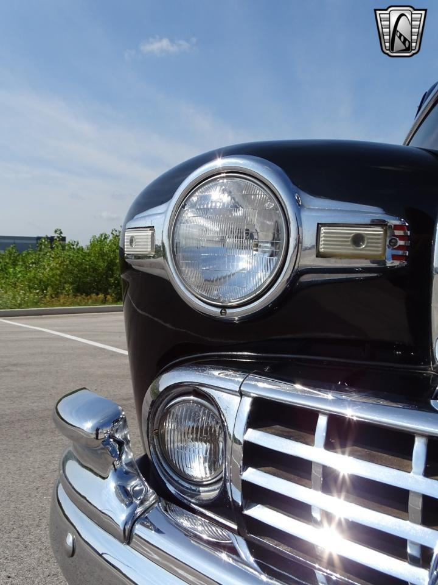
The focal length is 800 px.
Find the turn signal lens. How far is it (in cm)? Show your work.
Pixel: (192, 439)
Edge pixels: (179, 398), (205, 482)
Size in pixels = √((205 − 179)² + (482 − 398)²) = 88 px
Real size ≈ 12.2 cm
Distance = focal length × real size / size in pixels = 800 × 12.2 / 88 = 110.9 cm
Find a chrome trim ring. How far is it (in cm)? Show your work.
Pixel: (292, 231)
Edge pixels: (227, 319), (252, 156)
Size in pixels = √((252 − 227)² + (319 − 156)²) = 165 px
Real size ≈ 21.7 cm
Distance = focal length × real size / size in pixels = 800 × 21.7 / 165 = 105.2 cm
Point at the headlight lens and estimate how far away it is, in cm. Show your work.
Pixel: (228, 239)
Edge pixels: (216, 303), (241, 175)
Size in pixels = √((241 − 216)² + (303 − 175)²) = 130 px
Real size ≈ 17.6 cm
Distance = focal length × real size / size in pixels = 800 × 17.6 / 130 = 108.3 cm
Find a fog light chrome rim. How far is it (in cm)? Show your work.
Pixel: (196, 455)
Edge pixels: (177, 397), (198, 500)
Size in pixels = √((198 − 177)² + (500 − 397)²) = 105 px
Real size ≈ 14.8 cm
Distance = focal length × real size / size in pixels = 800 × 14.8 / 105 = 112.8 cm
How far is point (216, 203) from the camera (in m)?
1.077
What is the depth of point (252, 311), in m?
1.057
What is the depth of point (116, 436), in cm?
110.9
